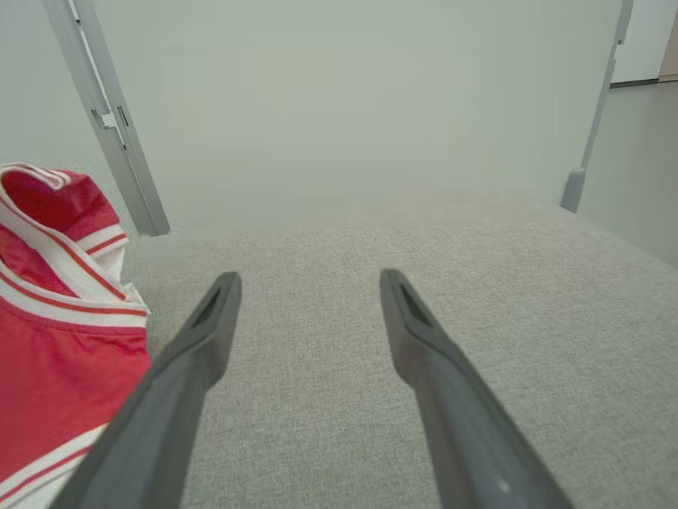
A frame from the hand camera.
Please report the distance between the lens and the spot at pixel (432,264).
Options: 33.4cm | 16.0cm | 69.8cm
33.4cm
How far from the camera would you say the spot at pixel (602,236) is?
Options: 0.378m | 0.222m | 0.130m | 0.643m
0.378m
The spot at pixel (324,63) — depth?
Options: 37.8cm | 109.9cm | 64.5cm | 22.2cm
64.5cm
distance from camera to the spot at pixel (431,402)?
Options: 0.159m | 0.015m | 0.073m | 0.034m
0.073m
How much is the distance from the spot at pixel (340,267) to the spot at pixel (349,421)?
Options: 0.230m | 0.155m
0.155m
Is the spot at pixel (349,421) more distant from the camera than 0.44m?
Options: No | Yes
No
